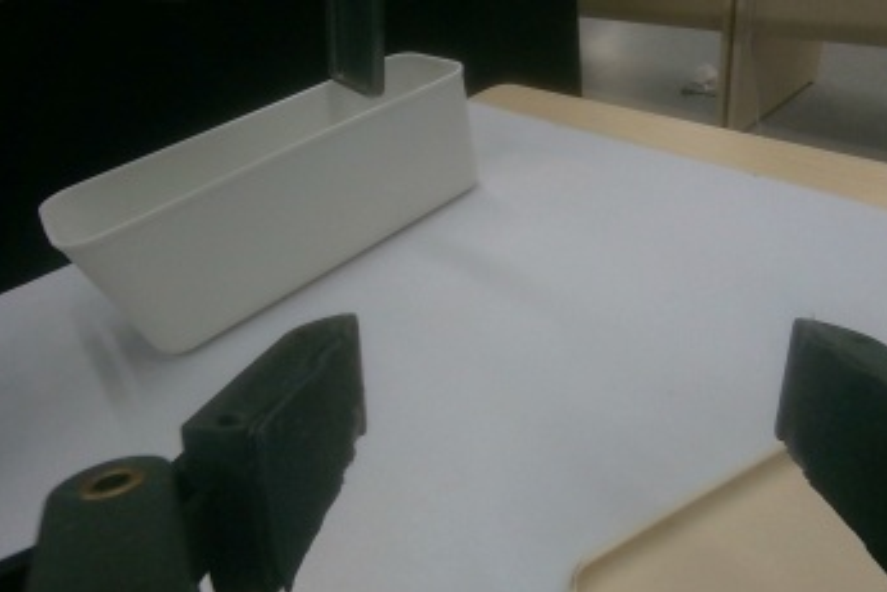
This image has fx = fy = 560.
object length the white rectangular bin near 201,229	25.7 cm
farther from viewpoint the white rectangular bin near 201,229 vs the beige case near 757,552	the white rectangular bin
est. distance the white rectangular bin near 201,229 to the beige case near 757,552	32.8 cm
